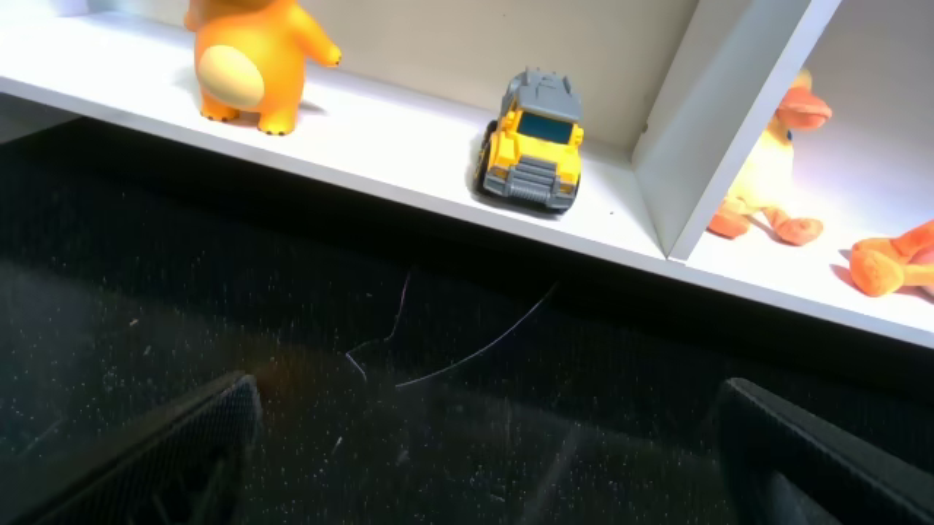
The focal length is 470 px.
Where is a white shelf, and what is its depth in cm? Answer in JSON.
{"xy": [437, 184], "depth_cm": 31.2}
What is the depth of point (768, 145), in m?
0.339
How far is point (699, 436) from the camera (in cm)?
30.6
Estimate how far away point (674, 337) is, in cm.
38.7
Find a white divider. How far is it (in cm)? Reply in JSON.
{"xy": [730, 118], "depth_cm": 26.9}
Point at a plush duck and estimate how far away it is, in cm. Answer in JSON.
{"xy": [782, 161], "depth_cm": 34.1}
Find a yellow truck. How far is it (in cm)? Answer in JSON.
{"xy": [533, 139], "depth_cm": 28.1}
